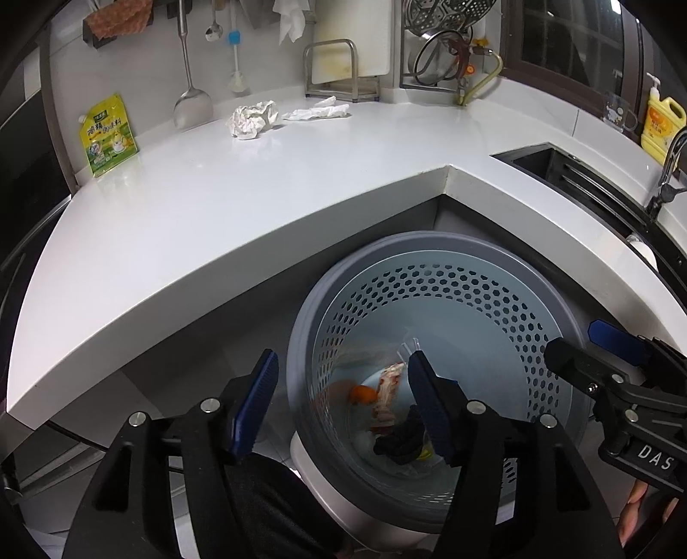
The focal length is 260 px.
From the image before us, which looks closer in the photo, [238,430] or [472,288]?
[238,430]

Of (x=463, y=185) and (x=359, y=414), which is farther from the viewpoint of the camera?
(x=359, y=414)

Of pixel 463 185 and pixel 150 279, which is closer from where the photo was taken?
pixel 150 279

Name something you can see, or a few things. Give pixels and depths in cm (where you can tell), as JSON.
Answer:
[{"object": "orange peel", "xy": [362, 394], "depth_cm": 36.9}, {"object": "yellow-green pouch", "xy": [107, 136]}, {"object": "yellow soap bottle", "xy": [661, 123]}, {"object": "crumpled paper ball", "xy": [252, 121], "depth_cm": 31.5}, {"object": "flat tissue", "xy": [318, 113], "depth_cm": 36.9}, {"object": "cutting-board rack", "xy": [354, 70], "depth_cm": 43.8}]

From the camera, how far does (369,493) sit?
0.395ft

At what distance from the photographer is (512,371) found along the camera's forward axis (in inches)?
10.52

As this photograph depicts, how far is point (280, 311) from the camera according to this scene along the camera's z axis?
0.225 metres

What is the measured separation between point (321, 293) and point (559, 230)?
0.724 feet

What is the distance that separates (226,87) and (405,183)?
1.982ft

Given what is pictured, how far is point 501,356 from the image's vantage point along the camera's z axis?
0.286m

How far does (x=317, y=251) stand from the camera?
0.197 m

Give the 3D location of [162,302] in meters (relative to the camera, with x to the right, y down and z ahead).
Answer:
(-0.109, 0.009, 0.131)

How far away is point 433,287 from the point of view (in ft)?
0.988

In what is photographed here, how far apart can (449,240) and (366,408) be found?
10.50 inches

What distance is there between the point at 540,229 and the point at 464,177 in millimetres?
94

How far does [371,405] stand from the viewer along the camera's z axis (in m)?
0.368

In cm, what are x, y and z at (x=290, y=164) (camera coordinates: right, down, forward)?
(-5.2, -12.1, 23.3)

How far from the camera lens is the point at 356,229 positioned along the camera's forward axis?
21.0cm
